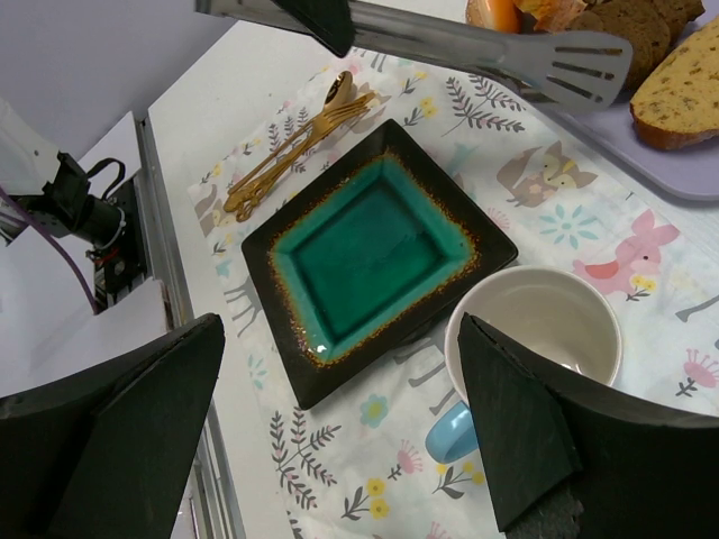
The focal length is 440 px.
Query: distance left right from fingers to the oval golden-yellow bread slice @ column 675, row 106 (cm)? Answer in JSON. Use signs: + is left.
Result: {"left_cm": -22.0}
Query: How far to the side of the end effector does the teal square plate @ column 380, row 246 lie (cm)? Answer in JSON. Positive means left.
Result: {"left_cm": -2.3}
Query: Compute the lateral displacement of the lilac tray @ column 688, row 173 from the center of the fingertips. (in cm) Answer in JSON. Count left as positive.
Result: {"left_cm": -22.9}
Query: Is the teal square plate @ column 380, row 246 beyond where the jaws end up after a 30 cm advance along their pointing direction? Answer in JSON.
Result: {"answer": false}
